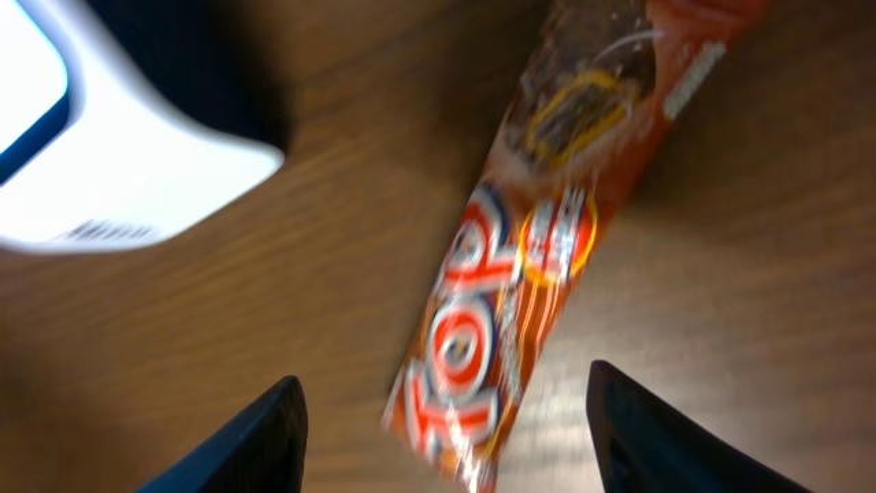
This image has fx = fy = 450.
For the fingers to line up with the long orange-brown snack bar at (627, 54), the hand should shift 4.8 centimeters right.
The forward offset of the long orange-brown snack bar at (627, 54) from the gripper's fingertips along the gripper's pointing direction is 4.9 centimeters.
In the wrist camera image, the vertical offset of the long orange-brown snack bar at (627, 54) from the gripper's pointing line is 6.9 centimeters up.
